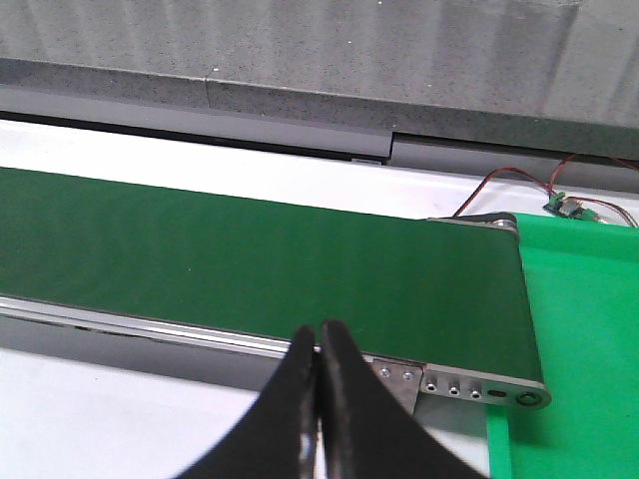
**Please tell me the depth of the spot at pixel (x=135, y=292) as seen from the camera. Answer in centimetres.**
36.6 cm

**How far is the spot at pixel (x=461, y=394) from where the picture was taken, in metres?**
0.326 m

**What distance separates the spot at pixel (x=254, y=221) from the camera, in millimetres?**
430 mm

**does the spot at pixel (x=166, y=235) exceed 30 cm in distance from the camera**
Yes

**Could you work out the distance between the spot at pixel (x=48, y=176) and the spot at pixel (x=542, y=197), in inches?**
20.6 in

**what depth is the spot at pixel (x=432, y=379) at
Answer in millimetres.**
325 mm

